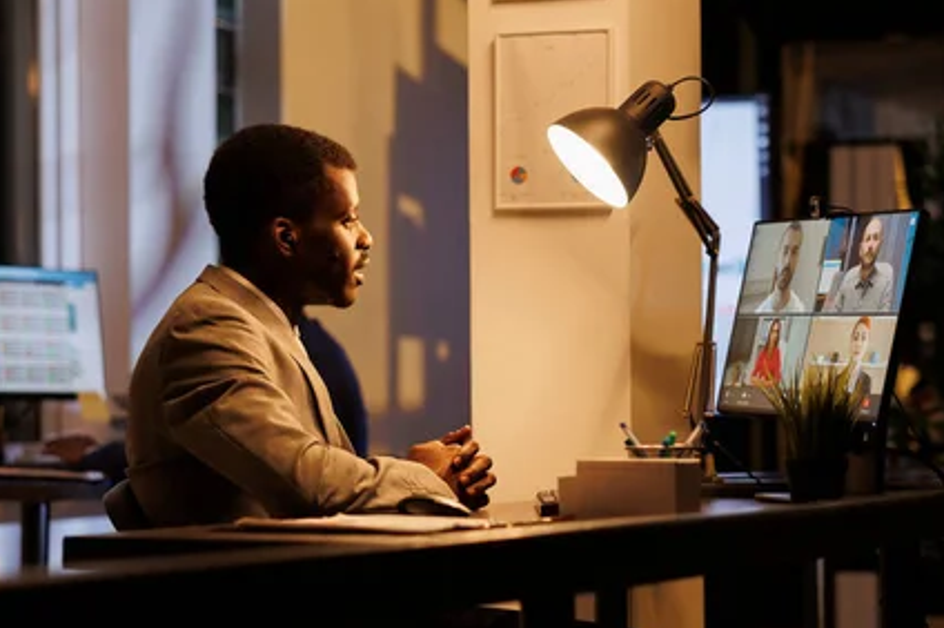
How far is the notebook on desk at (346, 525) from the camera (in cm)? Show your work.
Opposite edges: (235, 523), (491, 523)
Physical span ≈ 28.8 cm
Span in pixels = 491 − 235 = 256 px
Focal length ≈ 2170 px
Distance from the camera = focal length × physical span ÷ span in pixels = 2170 × 28.8 ÷ 256 = 244.1 cm
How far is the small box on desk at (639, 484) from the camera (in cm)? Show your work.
Opposite edges: (557, 491), (701, 484)
Physical span ≈ 18.4 cm
Span in pixels = √((701 − 557)² + (491 − 484)²) = 144 px
Distance from the camera = focal length × physical span ÷ span in pixels = 2170 × 18.4 ÷ 144 = 277.3 cm
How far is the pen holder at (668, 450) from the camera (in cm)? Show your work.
Opposite edges: (625, 450), (702, 450)
Physical span ≈ 11.2 cm
Span in pixels = 702 − 625 = 77 px
Distance from the camera = focal length × physical span ÷ span in pixels = 2170 × 11.2 ÷ 77 = 315.6 cm
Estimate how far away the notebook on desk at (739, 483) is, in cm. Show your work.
Opposite edges: (701, 484), (787, 484)
Physical span ≈ 13.6 cm
Span in pixels = 787 − 701 = 86 px
Distance from the camera = focal length × physical span ÷ span in pixels = 2170 × 13.6 ÷ 86 = 343.2 cm
